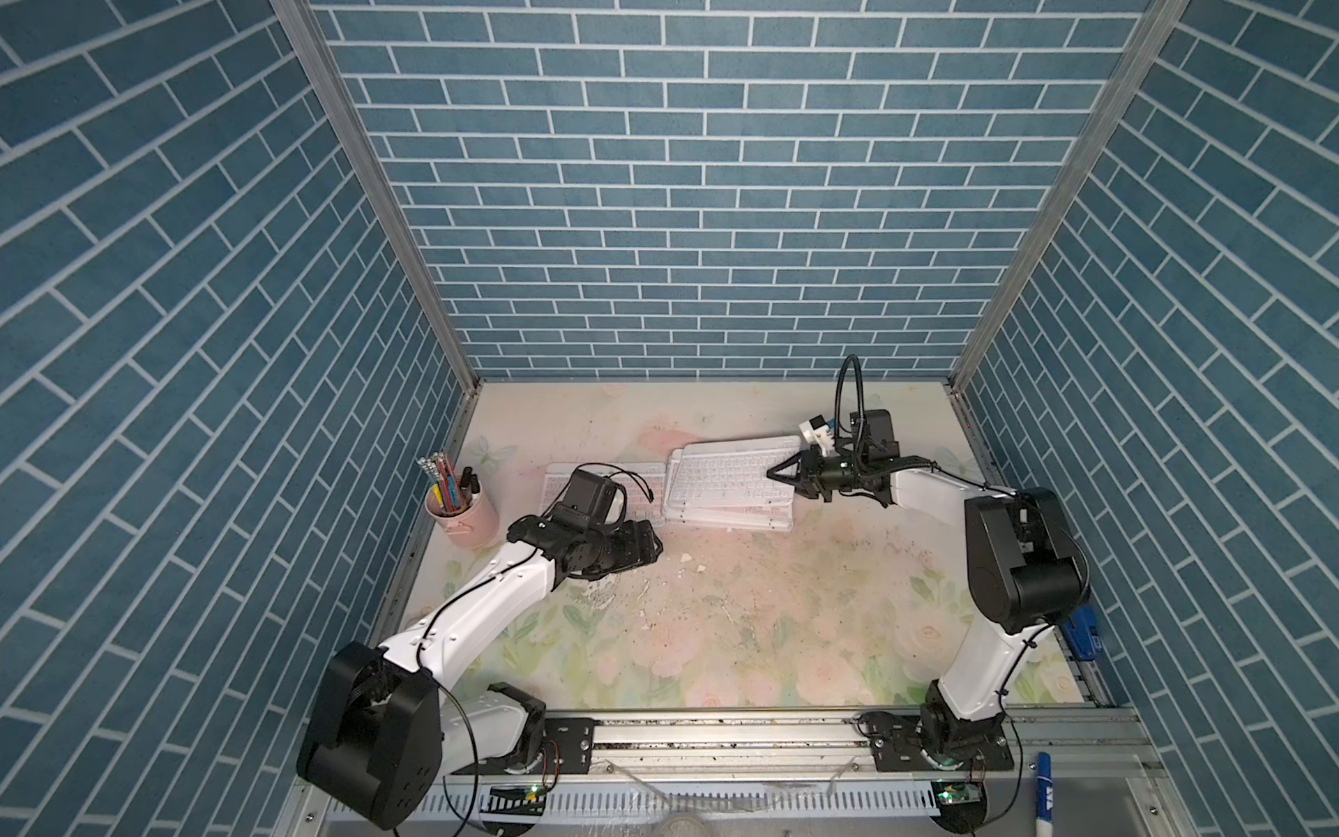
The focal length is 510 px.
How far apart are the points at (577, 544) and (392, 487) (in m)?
0.546
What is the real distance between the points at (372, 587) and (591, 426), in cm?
50.3
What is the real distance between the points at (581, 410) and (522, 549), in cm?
63.5
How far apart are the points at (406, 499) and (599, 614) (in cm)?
46.3
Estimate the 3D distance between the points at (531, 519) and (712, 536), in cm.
43.4
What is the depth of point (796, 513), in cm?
100.9
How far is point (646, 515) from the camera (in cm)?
99.7
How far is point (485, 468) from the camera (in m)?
1.074
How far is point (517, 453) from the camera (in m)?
1.100
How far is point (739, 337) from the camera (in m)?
1.176
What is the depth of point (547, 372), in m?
1.262
